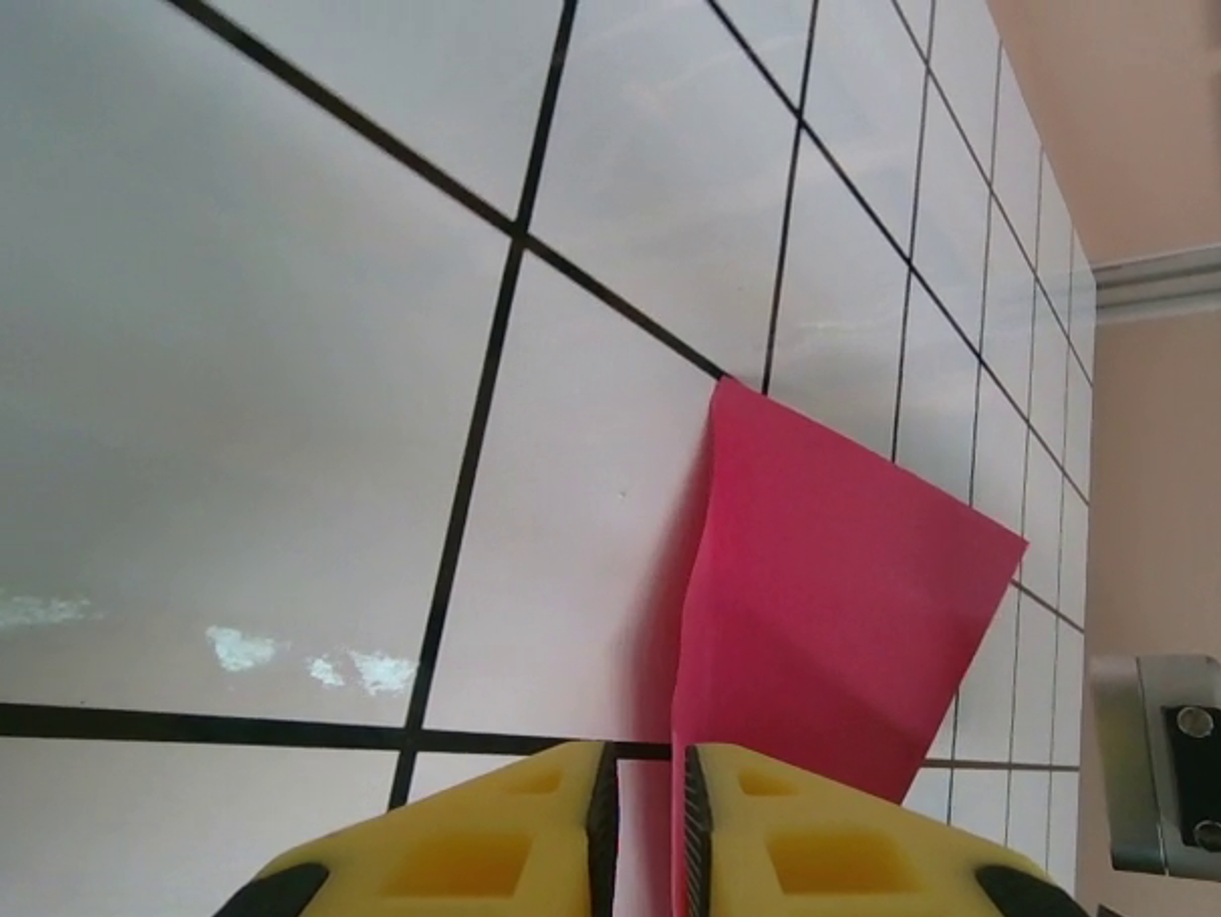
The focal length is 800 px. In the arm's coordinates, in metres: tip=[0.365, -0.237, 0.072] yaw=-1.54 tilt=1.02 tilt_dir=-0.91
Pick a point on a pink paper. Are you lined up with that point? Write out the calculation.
Pink paper: pixel (794, 575)
Going straight down, the gripper lands at: (351, 709)
Gap right in the picture ≈ 0.138 m
Gap up in the picture ≈ 0.018 m
Picture right, in the arm's axes = (cos(yaw), sin(yaw)) = (cos(-1.54), sin(-1.54)) = (0.031, -1.000)
Picture up, in the arm's axes = (-sin(yaw), cos(yaw)) = (1.000, 0.031)
Move = gap right × picture right + gap up × picture up = 0.138 × (0.031, -1.000) + 0.018 × (1.000, 0.031) = (0.022, -0.137) m
New position = tip + move = (0.365, -0.237) + (0.022, -0.137) = (0.387, -0.374) m
Length of the move = √(0.022² + (-0.137)²) = 0.139 m
Lined up (within 0.02 m)? 0.139 ≥ 0.02, so no
